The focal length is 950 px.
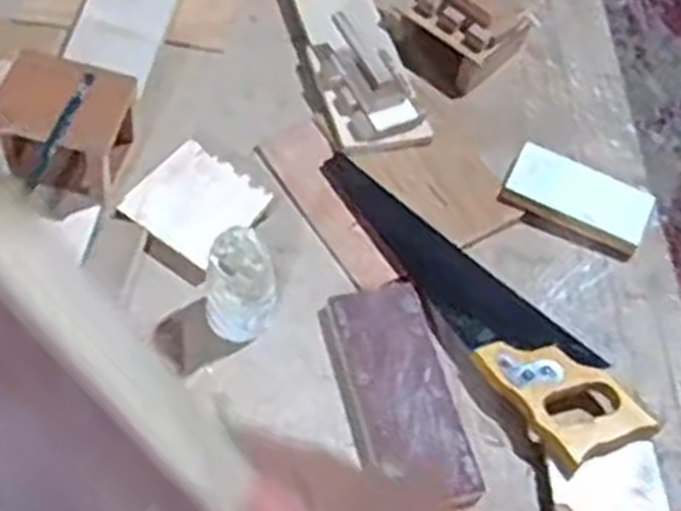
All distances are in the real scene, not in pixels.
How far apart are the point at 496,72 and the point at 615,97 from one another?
0.149 metres

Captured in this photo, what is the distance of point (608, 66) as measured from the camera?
1.169 metres

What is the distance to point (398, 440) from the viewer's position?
0.839 metres

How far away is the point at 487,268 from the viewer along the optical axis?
37.78 inches

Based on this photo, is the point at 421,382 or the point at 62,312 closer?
the point at 62,312

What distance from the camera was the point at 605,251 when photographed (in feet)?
3.261

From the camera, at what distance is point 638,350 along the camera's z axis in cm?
93.3

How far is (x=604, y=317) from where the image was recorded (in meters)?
0.951

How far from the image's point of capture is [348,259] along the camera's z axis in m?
0.964

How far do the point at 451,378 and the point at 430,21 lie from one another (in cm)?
43.5

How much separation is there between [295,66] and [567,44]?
13.34 inches

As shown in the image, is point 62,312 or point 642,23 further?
point 642,23

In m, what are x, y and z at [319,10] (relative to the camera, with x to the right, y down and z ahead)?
(-0.025, -0.290, 1.128)

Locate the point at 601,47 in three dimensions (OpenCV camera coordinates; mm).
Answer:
(324, -259, 1189)

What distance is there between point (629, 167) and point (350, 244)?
13.29 inches

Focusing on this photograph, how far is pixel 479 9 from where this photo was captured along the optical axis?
108.0cm

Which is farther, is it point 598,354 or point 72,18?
point 72,18

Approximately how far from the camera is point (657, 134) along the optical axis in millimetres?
1898

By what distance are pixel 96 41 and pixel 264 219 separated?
279 mm

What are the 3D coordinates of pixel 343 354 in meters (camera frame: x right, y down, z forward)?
(0.003, 0.091, 0.880)

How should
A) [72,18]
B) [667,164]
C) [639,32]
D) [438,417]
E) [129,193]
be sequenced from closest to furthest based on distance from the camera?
[438,417] < [129,193] < [72,18] < [667,164] < [639,32]

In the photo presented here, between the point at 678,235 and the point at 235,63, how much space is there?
1.051m

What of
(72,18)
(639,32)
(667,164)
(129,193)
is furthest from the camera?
(639,32)
